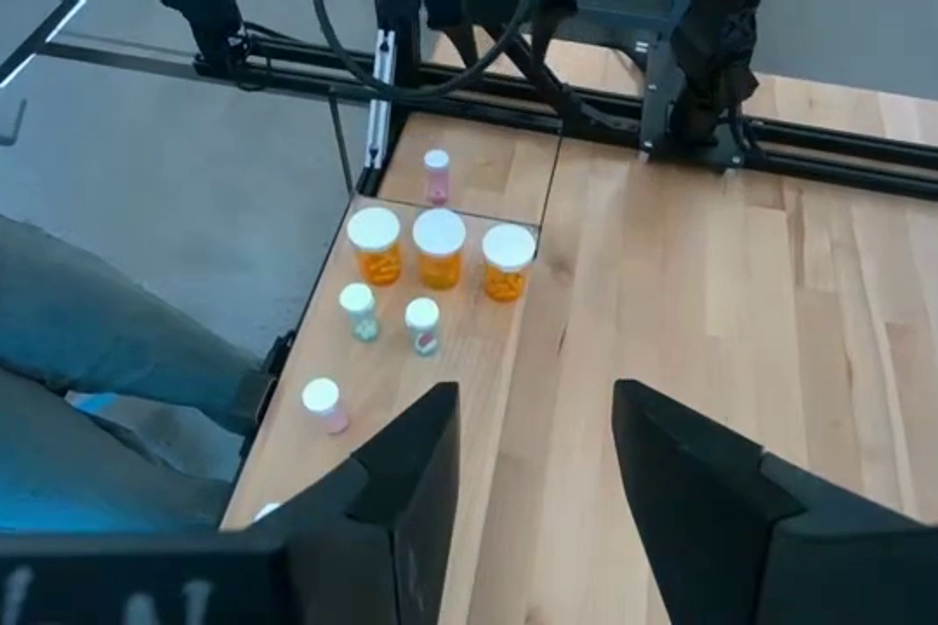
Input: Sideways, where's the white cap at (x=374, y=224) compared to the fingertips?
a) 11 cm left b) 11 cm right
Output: a
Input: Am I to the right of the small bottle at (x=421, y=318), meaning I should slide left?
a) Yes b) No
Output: a
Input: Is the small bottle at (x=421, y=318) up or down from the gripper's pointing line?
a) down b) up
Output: a
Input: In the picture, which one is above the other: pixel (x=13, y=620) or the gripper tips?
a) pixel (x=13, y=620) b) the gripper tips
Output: b
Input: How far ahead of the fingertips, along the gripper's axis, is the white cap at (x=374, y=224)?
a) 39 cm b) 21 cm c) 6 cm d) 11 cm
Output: a
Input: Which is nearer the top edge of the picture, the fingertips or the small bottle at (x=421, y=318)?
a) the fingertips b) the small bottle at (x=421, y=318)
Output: b
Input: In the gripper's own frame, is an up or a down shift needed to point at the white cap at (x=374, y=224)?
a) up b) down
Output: b
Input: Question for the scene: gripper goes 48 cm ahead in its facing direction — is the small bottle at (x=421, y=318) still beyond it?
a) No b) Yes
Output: a
